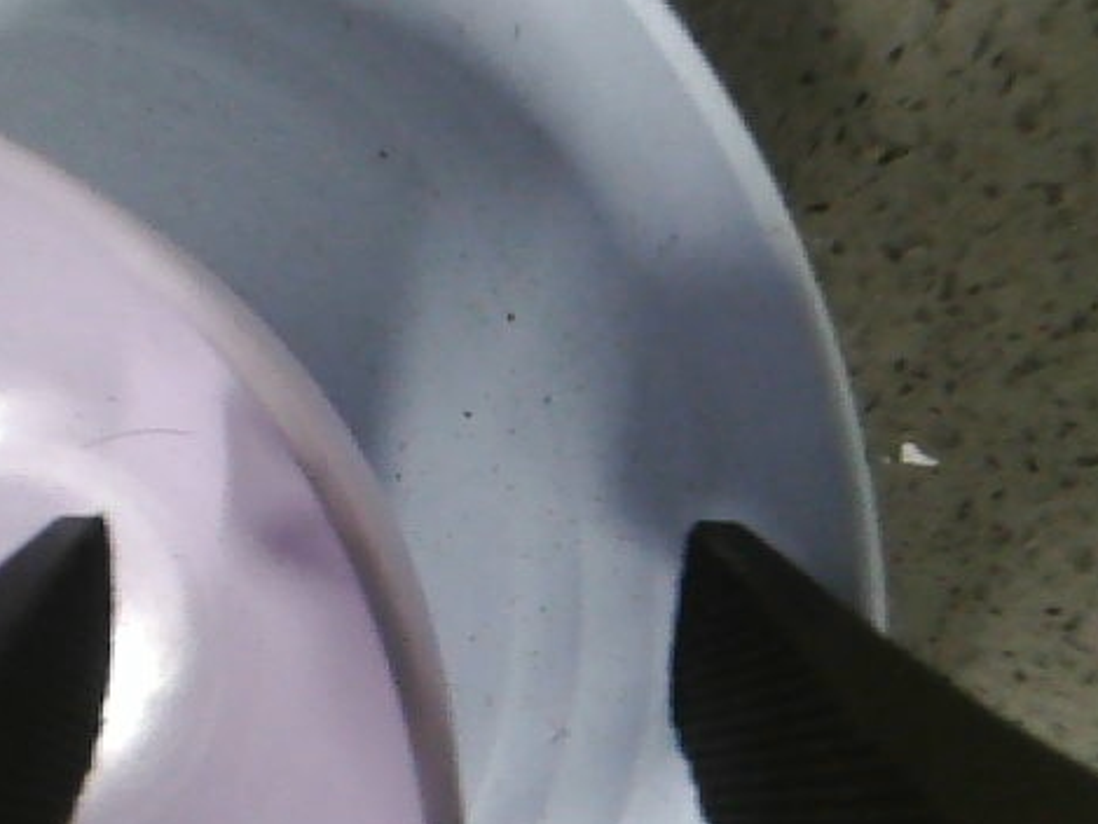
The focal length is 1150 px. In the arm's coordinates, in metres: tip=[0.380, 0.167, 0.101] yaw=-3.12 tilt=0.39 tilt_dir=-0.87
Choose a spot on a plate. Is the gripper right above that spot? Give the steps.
Plate: at (317, 24)
Where the gripper would land: (447, 543)
Error right in the image ≈ -0.019 m
Error up in the image ≈ 0.064 m
Image right, in the arm's axes = (cos(yaw), sin(yaw)) = (cos(-3.12), sin(-3.12)) = (-1.000, -0.022)
Image up, in the arm's axes = (-sin(yaw), cos(yaw)) = (0.022, -1.000)
Move = error right · image right + error up · image up = -0.019 · (-1.000, -0.022) + 0.064 · (0.022, -1.000) = (0.020, -0.064) m
Target = tip + move = (0.380, 0.167) + (0.020, -0.064) = (0.400, 0.103) m
Length of the move = √(0.020² + (-0.064)²) = 0.067 m
Lined up (within 0.02 m)? 0.067 ≥ 0.02, so no
